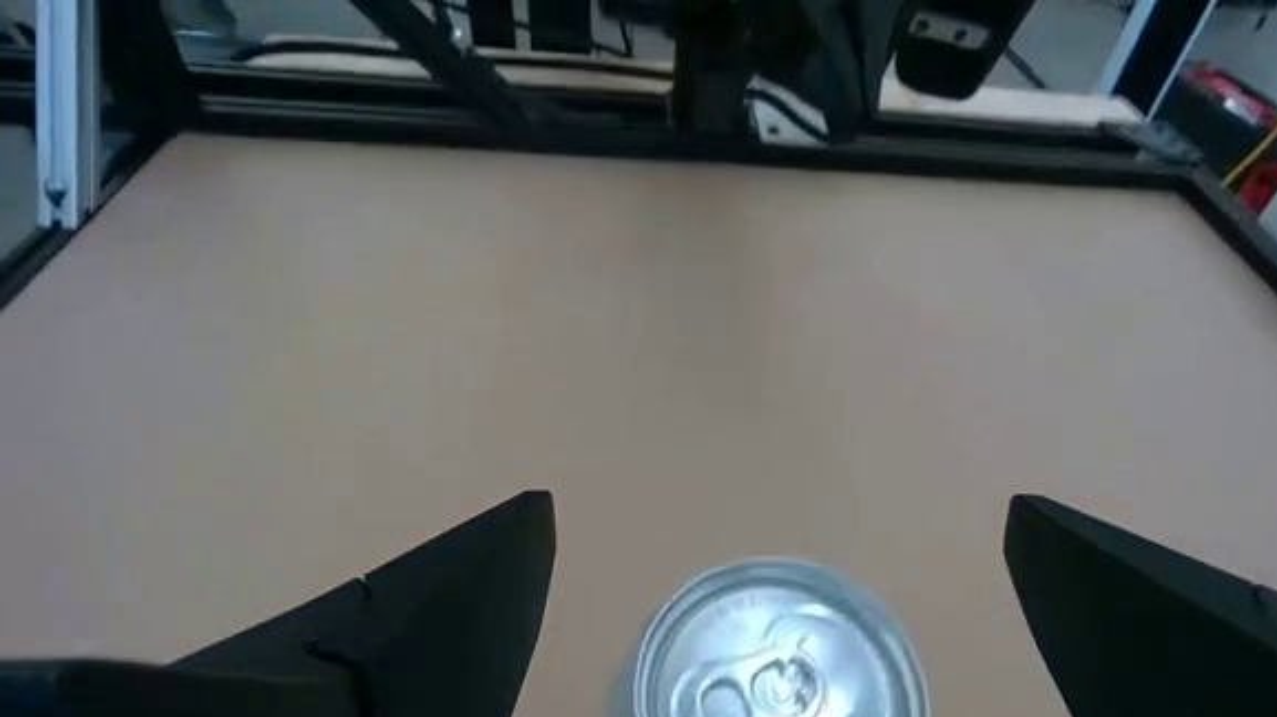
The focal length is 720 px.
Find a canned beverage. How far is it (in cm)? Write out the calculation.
Position in the image: (769, 698)
Endpoints: (618, 678), (921, 678)
Apparent span = 921 - 618 = 303 px
Actual span ~ 5.4 cm
Distance from the camera = focal length * actual span / apparent span = 720 * 5.4 / 303 = 12.8 cm
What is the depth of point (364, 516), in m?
0.285
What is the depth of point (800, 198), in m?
0.495
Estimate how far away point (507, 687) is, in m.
0.090
